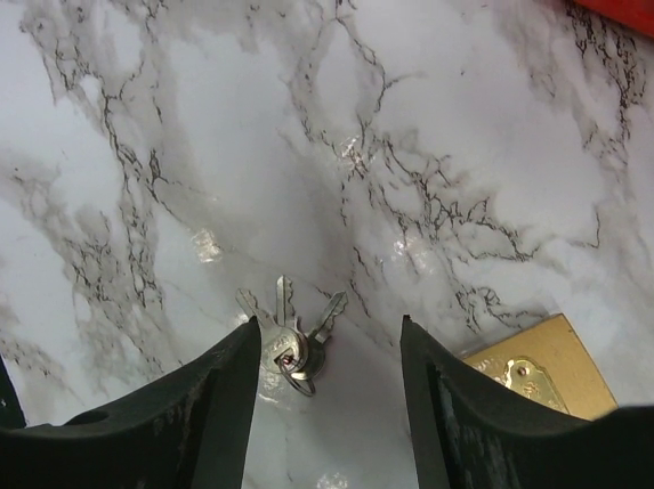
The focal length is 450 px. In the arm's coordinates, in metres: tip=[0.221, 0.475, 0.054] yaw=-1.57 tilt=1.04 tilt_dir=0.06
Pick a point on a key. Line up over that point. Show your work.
Key: at (320, 333)
Going straight down, the gripper lands at: (341, 337)
Gap right in the picture ≈ -0.009 m
Gap up in the picture ≈ 0.002 m
Picture right, in the arm's axes = (cos(yaw), sin(yaw)) = (cos(-1.57), sin(-1.57)) = (0.001, -1.000)
Picture up, in the arm's axes = (-sin(yaw), cos(yaw)) = (1.000, 0.001)
Move = gap right · picture right + gap up · picture up = -0.009 · (0.001, -1.000) + 0.002 · (1.000, 0.001) = (0.002, 0.009) m
Target = tip + move = (0.221, 0.475) + (0.002, 0.009) = (0.223, 0.484) m
Distance to move = √(0.002² + 0.009²) = 0.009 m
Lined up already (within 0.02 m)? 0.009 < 0.02, so yes
